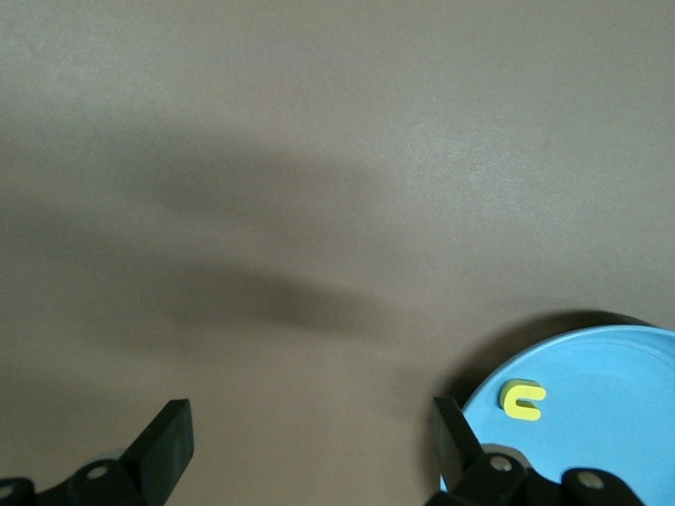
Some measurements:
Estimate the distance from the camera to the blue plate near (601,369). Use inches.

Roughly 9.9 inches

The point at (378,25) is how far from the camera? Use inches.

Roughly 8.6 inches

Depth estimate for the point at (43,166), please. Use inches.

Roughly 9.4 inches

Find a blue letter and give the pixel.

I can't answer that: there isn't a blue letter in the photo.

